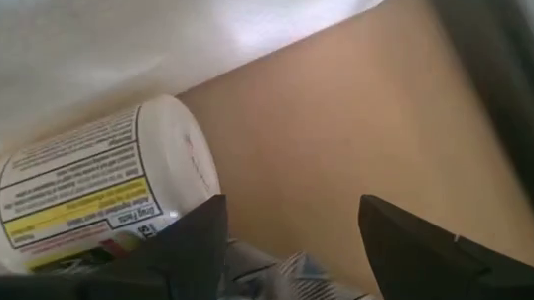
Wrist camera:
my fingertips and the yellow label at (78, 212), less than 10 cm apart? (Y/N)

Y

